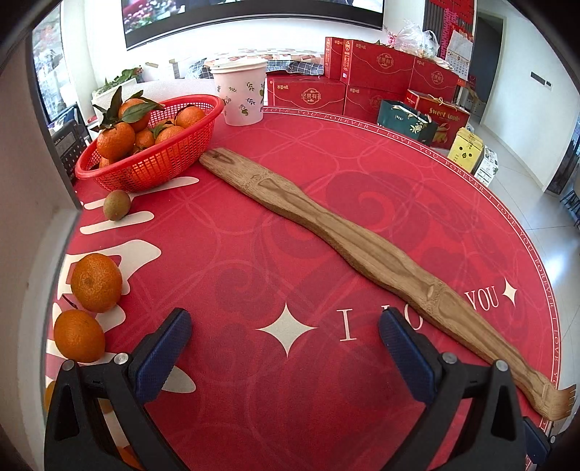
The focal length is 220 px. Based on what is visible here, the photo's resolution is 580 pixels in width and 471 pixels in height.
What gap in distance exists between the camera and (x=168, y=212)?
0.162 metres

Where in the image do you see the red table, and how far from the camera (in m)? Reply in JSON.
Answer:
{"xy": [236, 260], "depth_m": 0.137}

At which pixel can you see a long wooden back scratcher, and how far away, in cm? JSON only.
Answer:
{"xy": [363, 249], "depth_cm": 13.0}

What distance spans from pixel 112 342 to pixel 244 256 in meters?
0.107

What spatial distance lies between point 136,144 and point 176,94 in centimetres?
13.7

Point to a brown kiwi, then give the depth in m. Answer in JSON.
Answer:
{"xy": [117, 205], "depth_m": 0.147}

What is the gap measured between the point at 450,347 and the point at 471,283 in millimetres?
56

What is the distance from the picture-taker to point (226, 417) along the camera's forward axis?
0.083 metres

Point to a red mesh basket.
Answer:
[145, 163]

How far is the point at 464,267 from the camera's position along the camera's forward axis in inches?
5.13

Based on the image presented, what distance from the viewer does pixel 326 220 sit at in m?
0.144

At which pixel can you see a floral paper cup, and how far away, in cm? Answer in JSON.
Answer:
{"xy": [240, 95], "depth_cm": 21.4}

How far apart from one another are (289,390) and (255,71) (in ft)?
0.964

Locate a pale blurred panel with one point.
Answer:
(32, 217)

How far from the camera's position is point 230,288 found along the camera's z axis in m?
0.125

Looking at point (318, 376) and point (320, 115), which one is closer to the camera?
point (318, 376)

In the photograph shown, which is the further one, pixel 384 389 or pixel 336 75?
pixel 336 75

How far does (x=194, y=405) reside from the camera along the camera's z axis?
0.280 feet

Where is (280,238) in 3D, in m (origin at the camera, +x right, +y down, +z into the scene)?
(-0.003, -0.006, 0.146)

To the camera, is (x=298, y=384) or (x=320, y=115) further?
(x=320, y=115)

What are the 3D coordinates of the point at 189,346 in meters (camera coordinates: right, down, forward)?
(-0.051, 0.053, 0.104)

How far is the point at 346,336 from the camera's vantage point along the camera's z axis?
109 mm

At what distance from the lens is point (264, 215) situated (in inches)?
6.24
